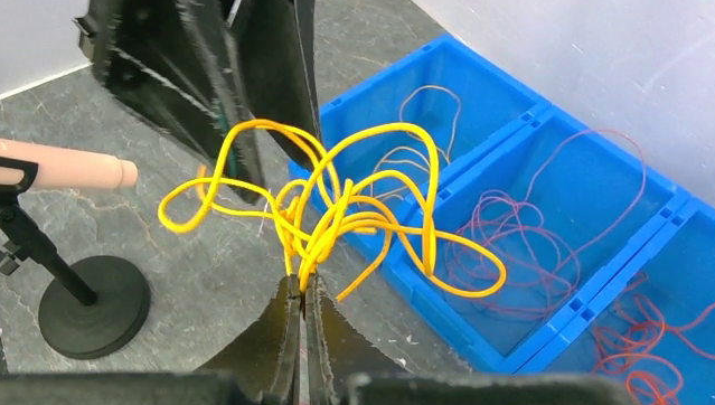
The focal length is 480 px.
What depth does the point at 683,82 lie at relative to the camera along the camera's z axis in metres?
0.52

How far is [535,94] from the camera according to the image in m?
0.54

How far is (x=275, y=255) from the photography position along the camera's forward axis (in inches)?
21.13

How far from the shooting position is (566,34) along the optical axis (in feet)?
2.00

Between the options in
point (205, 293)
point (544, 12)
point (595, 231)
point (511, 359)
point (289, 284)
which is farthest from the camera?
point (544, 12)

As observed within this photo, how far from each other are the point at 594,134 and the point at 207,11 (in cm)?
44.3

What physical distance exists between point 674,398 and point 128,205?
60.9 cm

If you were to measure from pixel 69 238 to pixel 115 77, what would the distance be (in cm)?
42.6

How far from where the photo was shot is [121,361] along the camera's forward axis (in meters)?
0.46

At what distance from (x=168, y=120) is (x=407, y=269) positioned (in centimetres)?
31.8

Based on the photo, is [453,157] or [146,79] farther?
[453,157]

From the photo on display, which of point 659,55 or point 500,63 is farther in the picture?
point 500,63

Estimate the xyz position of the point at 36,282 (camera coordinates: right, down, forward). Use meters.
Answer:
(-0.359, 0.089, 0.500)

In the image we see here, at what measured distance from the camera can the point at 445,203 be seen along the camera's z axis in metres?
0.46

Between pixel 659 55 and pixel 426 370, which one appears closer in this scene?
pixel 426 370

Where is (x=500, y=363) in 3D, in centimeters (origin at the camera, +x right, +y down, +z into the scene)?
(12.3, 14.0, 42.5)

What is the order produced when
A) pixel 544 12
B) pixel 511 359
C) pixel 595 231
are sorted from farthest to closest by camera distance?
pixel 544 12
pixel 595 231
pixel 511 359

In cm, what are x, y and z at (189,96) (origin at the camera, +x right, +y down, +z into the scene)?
(-6.9, -4.3, 19.4)

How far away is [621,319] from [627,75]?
264 mm

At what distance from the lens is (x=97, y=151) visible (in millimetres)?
609

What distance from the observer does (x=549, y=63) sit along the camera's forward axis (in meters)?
0.65

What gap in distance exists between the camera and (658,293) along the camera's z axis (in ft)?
1.74

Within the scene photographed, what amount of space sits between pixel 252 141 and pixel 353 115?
36.2 cm
